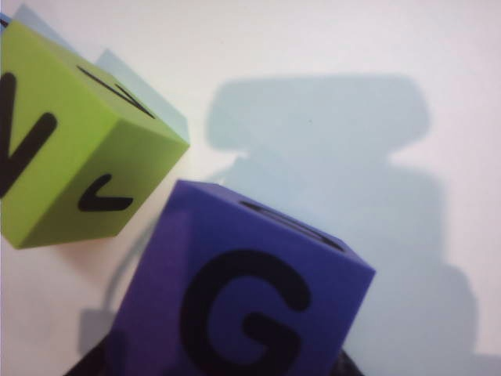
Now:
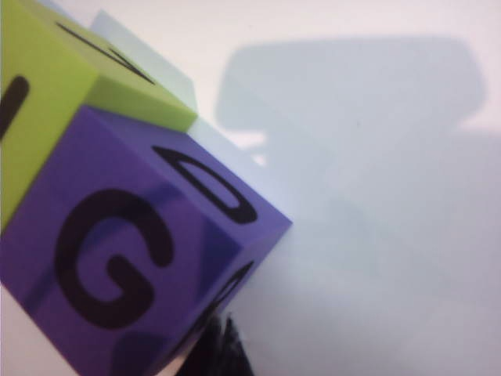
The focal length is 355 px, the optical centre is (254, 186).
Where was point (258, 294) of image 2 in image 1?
hidden
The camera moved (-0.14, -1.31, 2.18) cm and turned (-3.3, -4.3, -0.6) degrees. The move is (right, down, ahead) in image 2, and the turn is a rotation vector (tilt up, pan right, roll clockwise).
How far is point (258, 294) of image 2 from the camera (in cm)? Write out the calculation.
Match in image 1: hidden, so can't triangulate
Depth ≈ 12.2 cm
